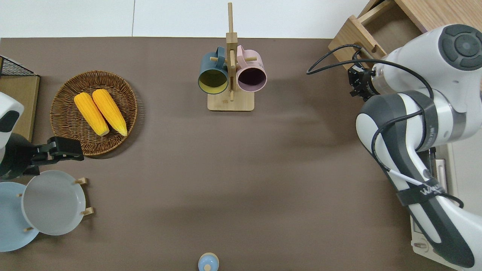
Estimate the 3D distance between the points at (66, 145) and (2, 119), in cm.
11.7
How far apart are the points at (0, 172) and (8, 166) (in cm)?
1.2
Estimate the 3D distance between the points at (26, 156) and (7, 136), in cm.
5.4
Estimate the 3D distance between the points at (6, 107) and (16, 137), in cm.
7.0
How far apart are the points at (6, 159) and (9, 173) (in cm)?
3.0
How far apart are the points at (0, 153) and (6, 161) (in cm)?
2.3
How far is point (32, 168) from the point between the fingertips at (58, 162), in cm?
4.5
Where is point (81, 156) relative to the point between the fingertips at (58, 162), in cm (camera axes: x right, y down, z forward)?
5.1, -1.3, -1.2
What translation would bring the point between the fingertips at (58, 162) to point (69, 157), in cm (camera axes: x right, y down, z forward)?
5.3, -1.5, -4.8
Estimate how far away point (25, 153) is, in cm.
39.5
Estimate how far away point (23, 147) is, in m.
0.393
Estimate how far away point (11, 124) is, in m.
0.351
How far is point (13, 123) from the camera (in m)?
0.355
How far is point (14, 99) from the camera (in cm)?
35.3
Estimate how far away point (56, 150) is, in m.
0.423
